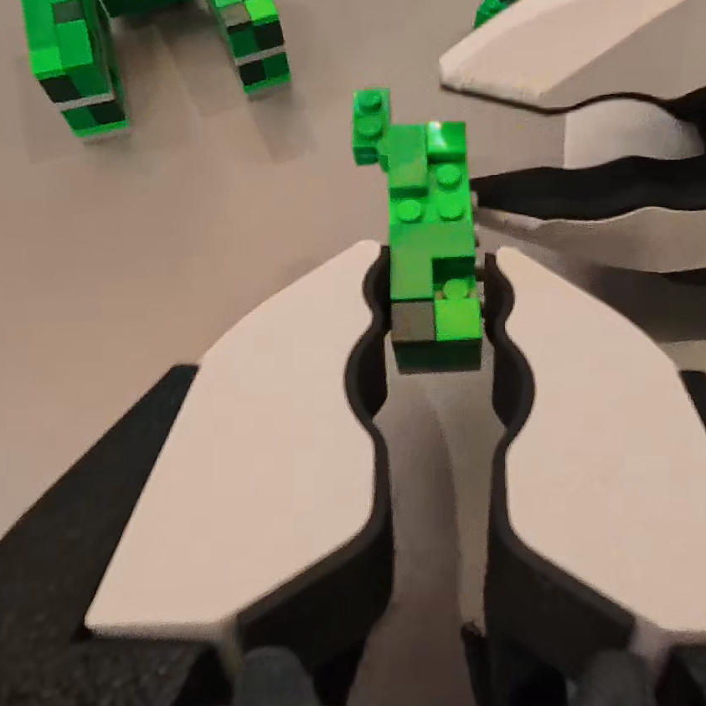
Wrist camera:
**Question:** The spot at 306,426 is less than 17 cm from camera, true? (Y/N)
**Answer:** Y

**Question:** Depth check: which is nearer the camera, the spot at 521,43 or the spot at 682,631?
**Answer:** the spot at 682,631

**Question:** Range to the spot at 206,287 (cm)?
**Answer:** about 19.7 cm

